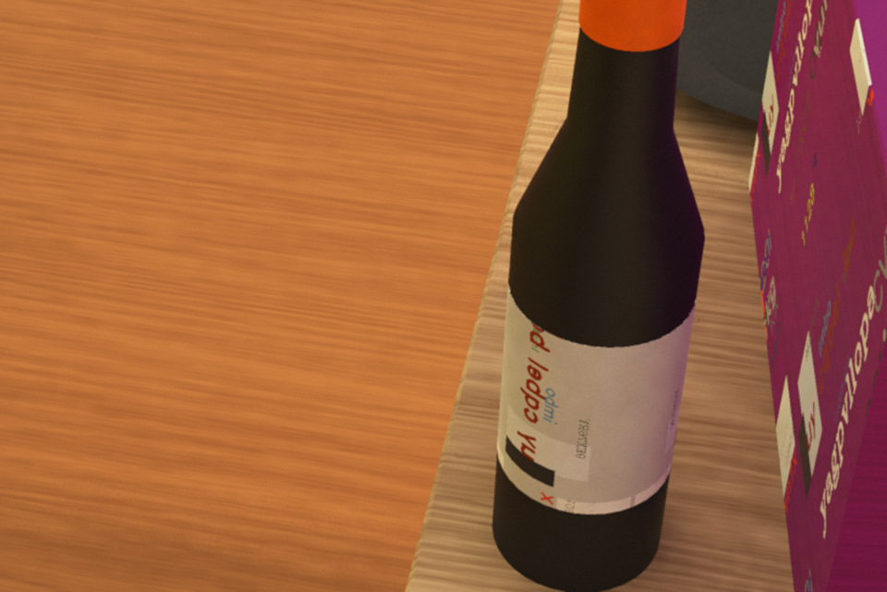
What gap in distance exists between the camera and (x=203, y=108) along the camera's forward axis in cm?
208.7

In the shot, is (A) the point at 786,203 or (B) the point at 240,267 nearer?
(A) the point at 786,203

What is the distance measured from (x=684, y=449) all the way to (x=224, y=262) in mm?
1200

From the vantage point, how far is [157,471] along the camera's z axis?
1.694 meters

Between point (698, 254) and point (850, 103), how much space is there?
74mm

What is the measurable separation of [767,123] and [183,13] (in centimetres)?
148.5

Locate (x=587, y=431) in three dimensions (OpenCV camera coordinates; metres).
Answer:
(0.046, 0.043, 0.638)

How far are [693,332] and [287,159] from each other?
1.269m

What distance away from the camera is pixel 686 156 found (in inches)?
34.63

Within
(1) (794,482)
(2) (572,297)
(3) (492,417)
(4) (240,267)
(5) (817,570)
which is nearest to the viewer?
(2) (572,297)

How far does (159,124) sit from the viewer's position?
2.064 metres

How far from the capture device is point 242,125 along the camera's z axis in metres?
2.067

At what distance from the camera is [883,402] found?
0.577 meters

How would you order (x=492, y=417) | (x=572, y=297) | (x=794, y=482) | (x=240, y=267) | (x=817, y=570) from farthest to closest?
(x=240, y=267) > (x=492, y=417) > (x=794, y=482) > (x=817, y=570) > (x=572, y=297)

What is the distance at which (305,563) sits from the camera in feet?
5.320

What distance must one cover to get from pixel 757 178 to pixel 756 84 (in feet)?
0.298

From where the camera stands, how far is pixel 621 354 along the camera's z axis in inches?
24.26

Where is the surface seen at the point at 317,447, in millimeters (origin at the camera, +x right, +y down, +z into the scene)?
(-109, 130, 1721)

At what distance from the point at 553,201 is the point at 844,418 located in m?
0.113

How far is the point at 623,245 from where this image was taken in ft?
1.947

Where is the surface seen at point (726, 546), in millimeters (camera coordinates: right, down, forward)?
(100, 89, 708)

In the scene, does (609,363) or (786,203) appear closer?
(609,363)
